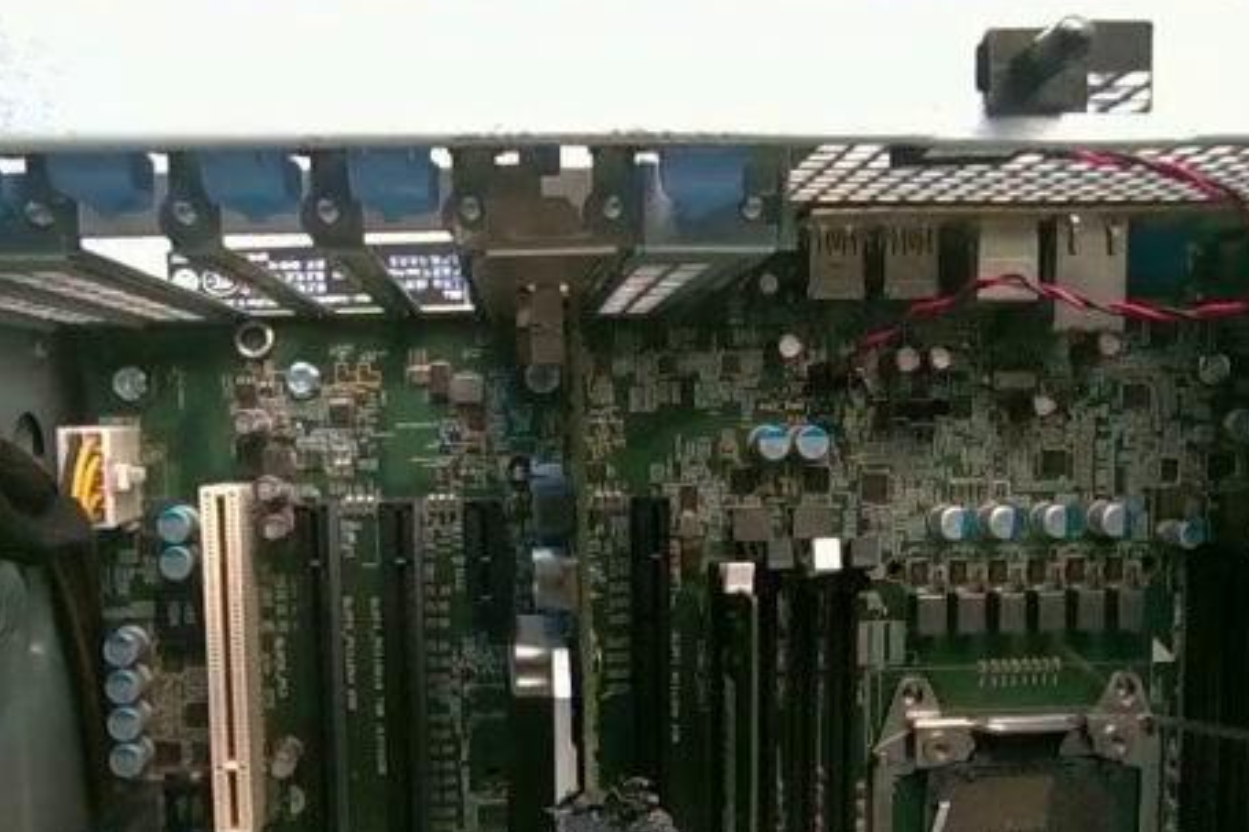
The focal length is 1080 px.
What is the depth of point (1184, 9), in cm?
11.9
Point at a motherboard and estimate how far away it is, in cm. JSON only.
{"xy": [808, 567], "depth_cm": 26.4}
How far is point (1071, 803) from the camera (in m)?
0.282
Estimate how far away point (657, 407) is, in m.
0.271
